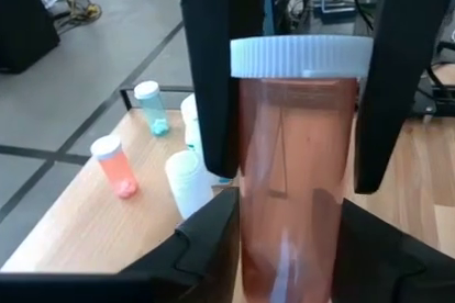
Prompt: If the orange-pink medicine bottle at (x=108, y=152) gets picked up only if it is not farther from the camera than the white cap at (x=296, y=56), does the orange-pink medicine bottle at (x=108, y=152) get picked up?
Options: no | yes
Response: no

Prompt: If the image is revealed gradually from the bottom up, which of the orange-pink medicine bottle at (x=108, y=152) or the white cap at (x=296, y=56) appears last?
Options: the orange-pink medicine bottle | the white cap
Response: the white cap

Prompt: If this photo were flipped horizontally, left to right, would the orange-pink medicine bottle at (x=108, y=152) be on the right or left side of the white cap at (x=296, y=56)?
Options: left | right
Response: right

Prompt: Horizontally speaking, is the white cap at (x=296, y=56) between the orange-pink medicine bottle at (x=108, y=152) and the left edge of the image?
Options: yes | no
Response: no

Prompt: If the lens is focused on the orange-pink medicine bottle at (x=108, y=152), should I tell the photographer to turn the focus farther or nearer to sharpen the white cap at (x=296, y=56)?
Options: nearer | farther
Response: nearer

